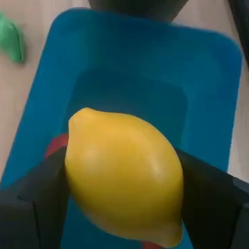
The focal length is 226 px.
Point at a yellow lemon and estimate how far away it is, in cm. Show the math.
Position in the image: (124, 175)
Edges: (66, 171), (182, 184)
Size in pixels = √((182 − 66)² + (184 − 171)²) = 117 px
True size ≈ 4.3 cm
Depth = focal length × true size / size in pixels = 226 × 4.3 / 117 = 8.3 cm
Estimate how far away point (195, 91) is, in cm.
19.9
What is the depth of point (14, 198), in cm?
5.7
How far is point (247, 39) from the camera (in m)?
0.21
